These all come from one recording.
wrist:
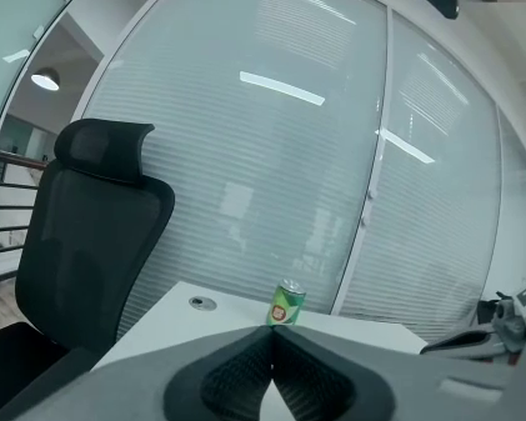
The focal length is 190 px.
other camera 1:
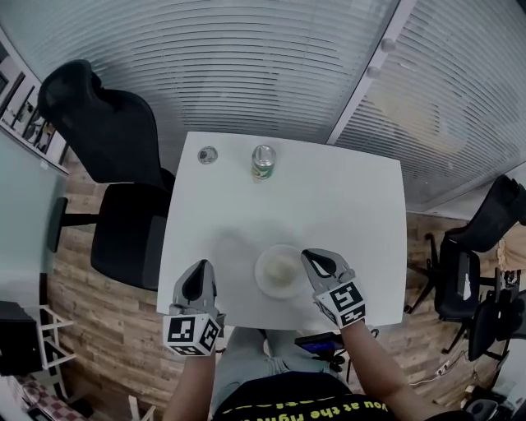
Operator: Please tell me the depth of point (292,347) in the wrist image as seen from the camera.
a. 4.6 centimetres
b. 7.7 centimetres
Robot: b
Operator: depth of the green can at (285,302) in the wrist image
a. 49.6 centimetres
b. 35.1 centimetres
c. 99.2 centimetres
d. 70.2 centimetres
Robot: b
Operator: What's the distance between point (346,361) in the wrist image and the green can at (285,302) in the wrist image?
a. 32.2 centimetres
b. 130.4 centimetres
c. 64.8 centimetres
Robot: a
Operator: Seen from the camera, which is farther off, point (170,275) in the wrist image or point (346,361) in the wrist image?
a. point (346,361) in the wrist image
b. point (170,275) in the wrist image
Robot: b
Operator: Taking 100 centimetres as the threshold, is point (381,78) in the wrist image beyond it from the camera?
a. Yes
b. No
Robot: b
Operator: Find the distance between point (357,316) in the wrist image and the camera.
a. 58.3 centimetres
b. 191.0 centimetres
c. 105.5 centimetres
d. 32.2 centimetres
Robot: a
